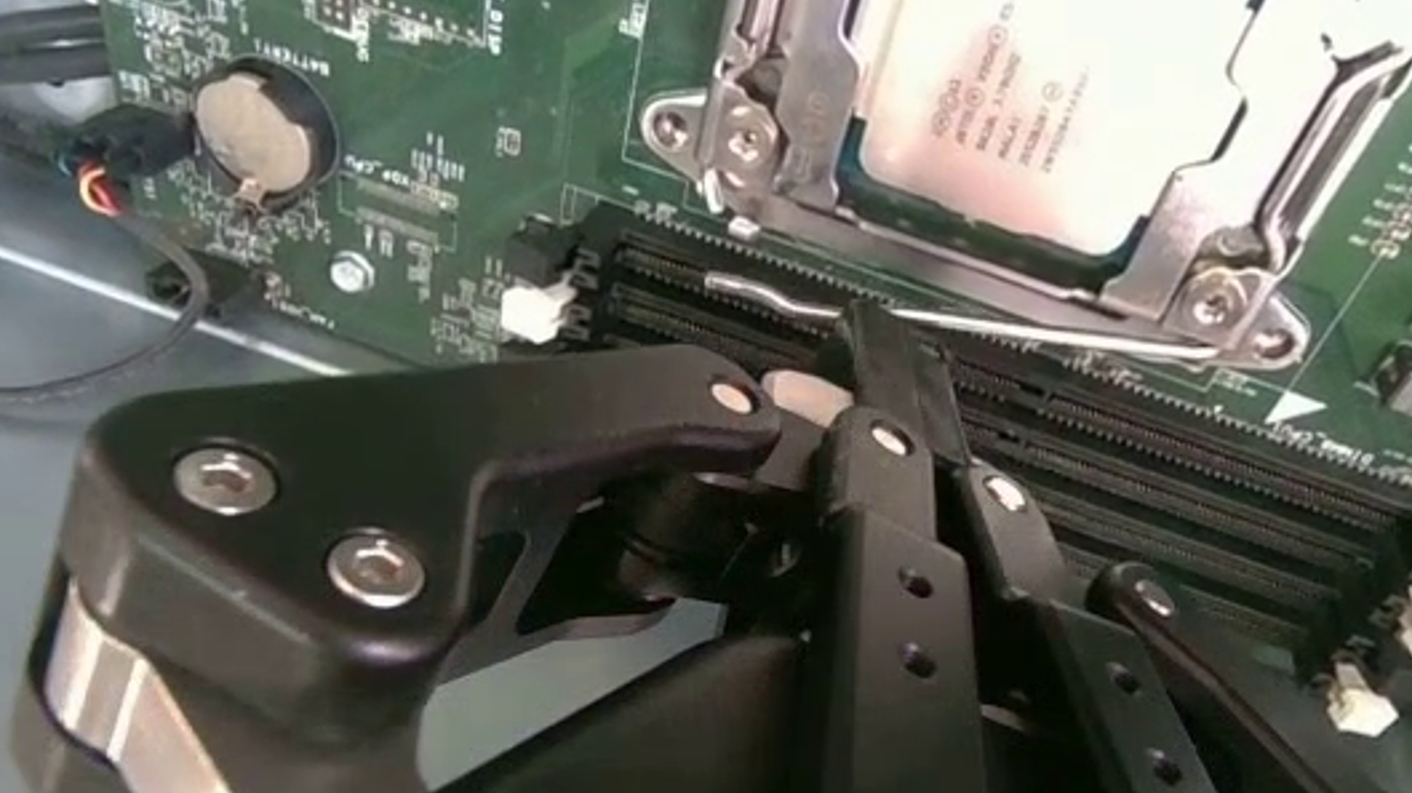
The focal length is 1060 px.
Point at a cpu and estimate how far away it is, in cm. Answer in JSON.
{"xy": [1095, 57], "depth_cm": 13.2}
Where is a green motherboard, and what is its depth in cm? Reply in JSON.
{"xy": [436, 30], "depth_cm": 15.9}
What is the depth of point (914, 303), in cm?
16.8
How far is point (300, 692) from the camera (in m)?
0.07
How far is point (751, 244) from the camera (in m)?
0.17
